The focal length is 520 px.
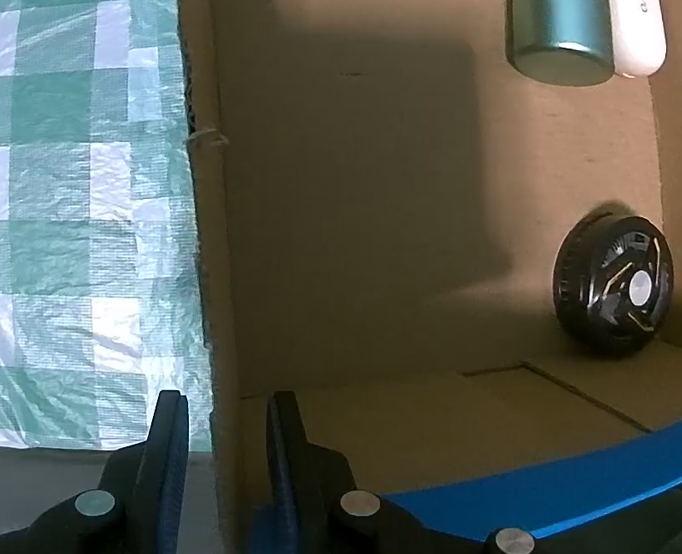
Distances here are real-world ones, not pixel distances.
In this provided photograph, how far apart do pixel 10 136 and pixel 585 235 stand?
231mm

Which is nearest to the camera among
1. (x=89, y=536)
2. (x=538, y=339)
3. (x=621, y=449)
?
(x=89, y=536)

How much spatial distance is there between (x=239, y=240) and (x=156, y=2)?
0.10 metres

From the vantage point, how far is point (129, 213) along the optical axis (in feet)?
0.55

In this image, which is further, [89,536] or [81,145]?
[81,145]

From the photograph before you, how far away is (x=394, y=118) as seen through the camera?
18.6 centimetres

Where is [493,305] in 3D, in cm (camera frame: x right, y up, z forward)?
(6.3, -1.1, 20.3)

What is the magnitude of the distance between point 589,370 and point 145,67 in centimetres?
20.3

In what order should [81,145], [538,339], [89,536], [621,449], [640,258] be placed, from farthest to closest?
[538,339]
[640,258]
[81,145]
[621,449]
[89,536]

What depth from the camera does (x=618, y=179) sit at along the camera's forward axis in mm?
211

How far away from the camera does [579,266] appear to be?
0.19 metres

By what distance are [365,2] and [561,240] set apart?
0.12 metres

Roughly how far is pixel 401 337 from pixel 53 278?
13.2cm

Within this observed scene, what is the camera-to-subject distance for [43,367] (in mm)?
167

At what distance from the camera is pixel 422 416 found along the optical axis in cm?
15.6

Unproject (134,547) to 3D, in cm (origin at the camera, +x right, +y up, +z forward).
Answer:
(-2.9, -4.2, 6.6)

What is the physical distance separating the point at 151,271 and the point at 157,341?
0.03m

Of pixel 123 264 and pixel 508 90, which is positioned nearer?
pixel 123 264

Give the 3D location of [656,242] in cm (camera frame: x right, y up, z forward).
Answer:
(13.7, 1.3, 18.9)

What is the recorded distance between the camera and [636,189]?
21.4 cm

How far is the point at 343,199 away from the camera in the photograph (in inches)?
7.27

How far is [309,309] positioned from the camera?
0.611 ft
